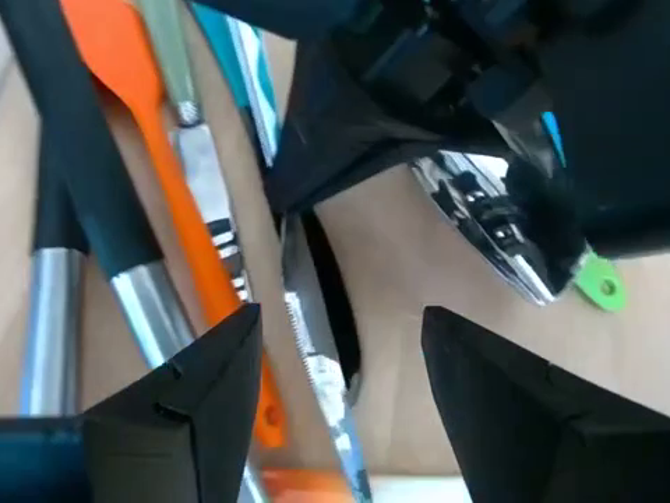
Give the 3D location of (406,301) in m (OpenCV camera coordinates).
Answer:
(0.029, 0.020, 0.188)

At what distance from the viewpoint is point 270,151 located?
0.191 m

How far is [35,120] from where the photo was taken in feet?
0.580

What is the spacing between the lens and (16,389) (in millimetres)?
142

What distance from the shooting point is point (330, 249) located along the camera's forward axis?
18.6cm

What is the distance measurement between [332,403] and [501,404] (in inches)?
3.84

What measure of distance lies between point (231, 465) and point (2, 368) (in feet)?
0.377

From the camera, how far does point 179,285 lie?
167 mm

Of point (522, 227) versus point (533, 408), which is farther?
point (522, 227)

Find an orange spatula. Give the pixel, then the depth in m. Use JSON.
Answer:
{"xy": [162, 154], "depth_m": 0.182}

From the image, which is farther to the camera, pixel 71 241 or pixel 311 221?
pixel 311 221

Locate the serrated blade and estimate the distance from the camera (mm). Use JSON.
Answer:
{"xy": [310, 355], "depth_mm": 165}

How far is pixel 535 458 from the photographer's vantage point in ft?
0.219

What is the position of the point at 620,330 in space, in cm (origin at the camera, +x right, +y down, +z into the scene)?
(12.6, 3.5, 20.8)

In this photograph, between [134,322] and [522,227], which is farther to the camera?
[522,227]

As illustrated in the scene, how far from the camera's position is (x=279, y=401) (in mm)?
161

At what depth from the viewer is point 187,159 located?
0.605 ft

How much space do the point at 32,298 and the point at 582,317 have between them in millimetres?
219
